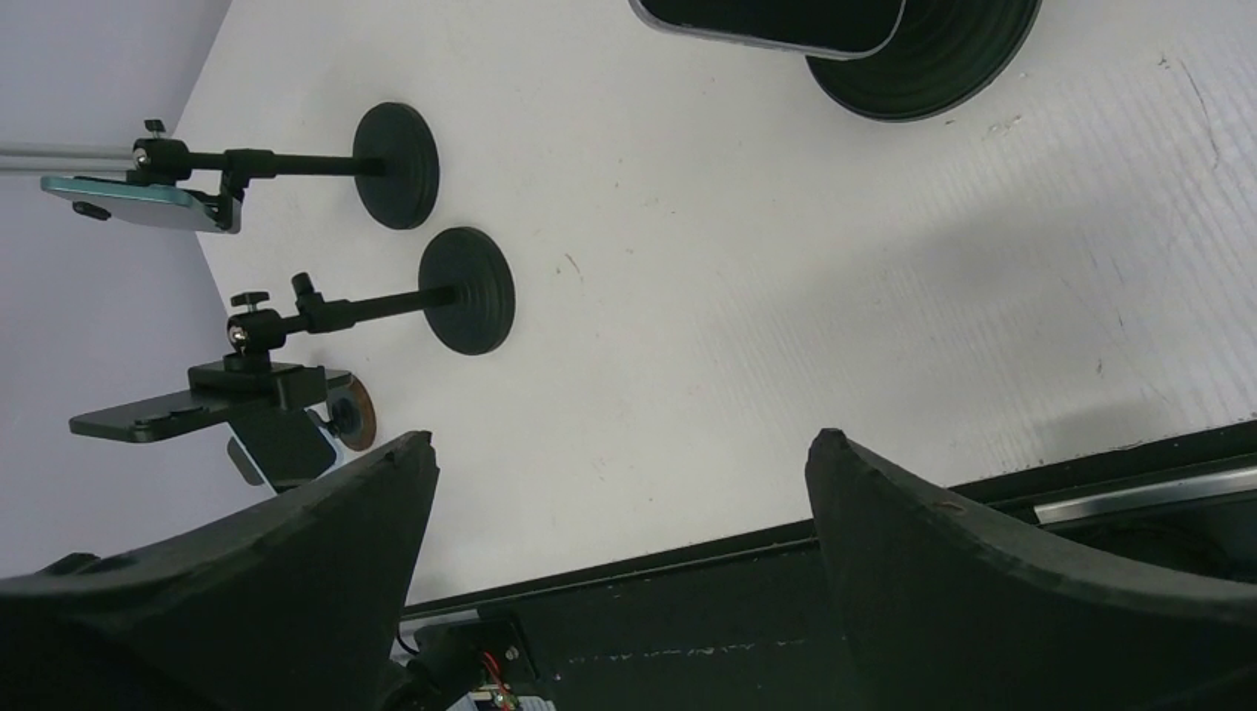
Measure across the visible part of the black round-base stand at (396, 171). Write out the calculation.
Real size ≈ 11.0 cm
Edges: (392, 102), (400, 228)
Size in pixels = √((400 - 392)² + (228 - 102)²) = 126 px
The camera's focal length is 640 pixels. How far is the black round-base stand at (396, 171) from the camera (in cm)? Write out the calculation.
Depth = focal length · real size / size in pixels = 640 · 11.0 / 126 = 55.9 cm
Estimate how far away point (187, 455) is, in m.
0.837
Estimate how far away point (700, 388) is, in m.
0.450
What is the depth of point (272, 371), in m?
0.412
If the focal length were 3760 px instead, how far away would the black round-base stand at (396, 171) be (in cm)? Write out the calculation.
Depth = focal length · real size / size in pixels = 3760 · 11.0 / 126 = 328.3 cm
